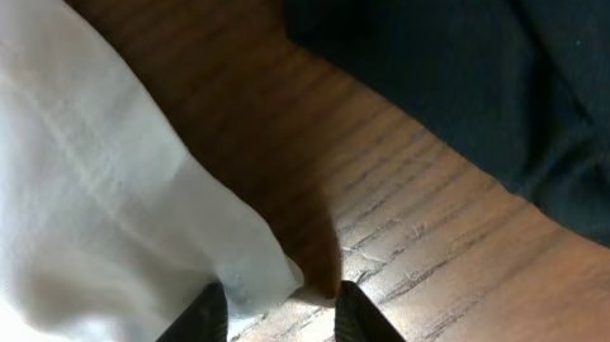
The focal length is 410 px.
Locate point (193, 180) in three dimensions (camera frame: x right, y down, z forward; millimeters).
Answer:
(-24, 2, 87)

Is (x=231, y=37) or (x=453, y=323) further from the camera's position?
(x=453, y=323)

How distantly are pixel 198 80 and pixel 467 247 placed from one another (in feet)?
0.248

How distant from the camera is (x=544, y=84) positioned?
0.084 m

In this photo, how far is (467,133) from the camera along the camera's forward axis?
0.088 metres

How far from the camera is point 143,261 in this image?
9.0 centimetres

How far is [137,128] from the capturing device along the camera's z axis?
8.2 cm

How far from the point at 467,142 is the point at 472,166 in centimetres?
1.2

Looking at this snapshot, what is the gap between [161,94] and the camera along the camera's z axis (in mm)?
83

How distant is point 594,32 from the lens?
0.077m

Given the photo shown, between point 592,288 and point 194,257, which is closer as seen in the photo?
point 194,257

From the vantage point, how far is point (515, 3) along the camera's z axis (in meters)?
0.079

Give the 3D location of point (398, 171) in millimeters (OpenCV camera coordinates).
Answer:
(21, 0, 96)

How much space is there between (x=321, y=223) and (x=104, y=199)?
0.048m

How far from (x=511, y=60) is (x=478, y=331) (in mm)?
71

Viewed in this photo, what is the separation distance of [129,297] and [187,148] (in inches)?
1.47

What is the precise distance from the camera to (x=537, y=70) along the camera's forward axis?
3.29 inches

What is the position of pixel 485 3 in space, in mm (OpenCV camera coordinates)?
(34, -32, 78)

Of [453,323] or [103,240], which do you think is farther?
[453,323]

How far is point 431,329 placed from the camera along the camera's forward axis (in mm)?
110
